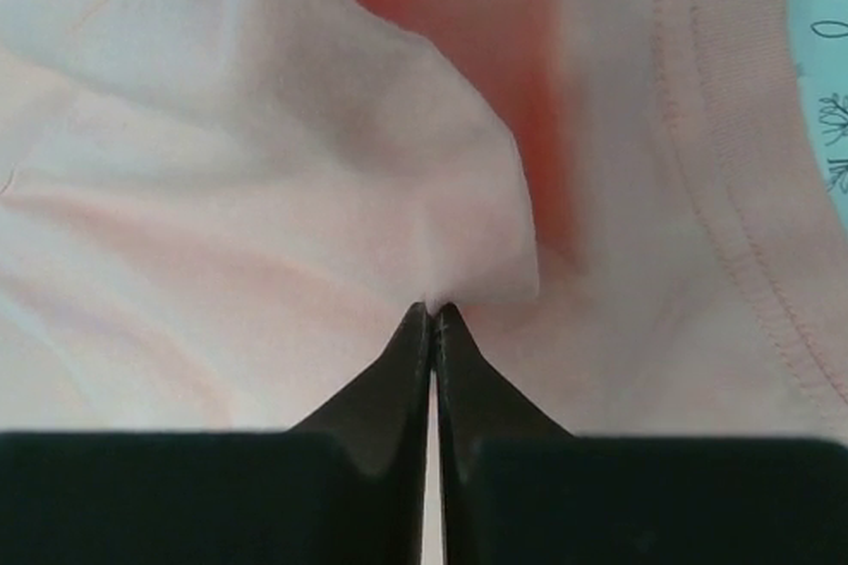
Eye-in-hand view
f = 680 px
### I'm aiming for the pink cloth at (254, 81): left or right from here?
Pretty sure it's left.

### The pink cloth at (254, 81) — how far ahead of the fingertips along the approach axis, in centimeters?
About 2.8 cm, forward only.

